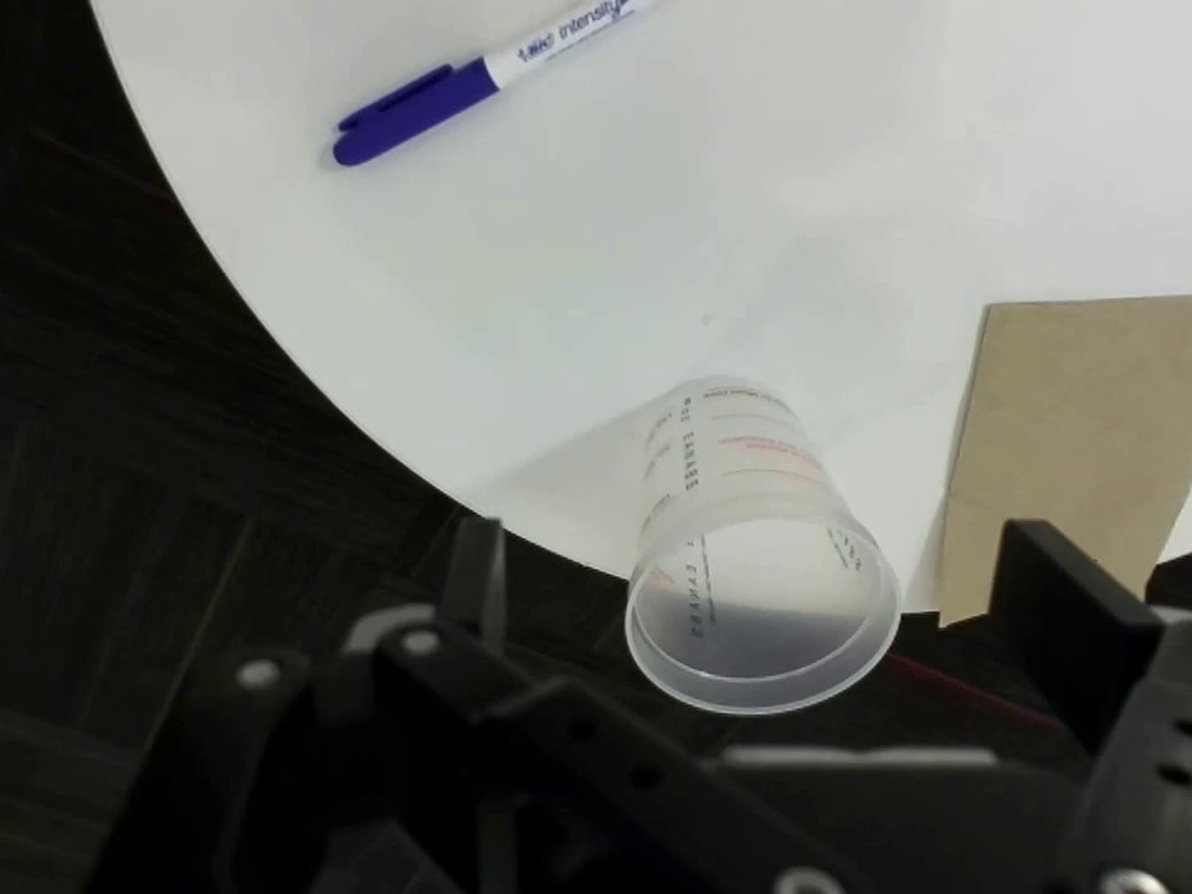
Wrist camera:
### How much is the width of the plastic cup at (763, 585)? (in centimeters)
Something like 8.2 centimeters.

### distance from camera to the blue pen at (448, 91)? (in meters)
Roughly 0.310 meters.

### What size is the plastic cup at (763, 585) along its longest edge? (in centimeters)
That's around 11.8 centimeters.

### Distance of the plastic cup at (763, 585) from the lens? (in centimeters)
The depth is 35.5 centimeters.

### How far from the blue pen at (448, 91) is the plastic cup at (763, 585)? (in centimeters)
About 21.5 centimeters, straight-line.

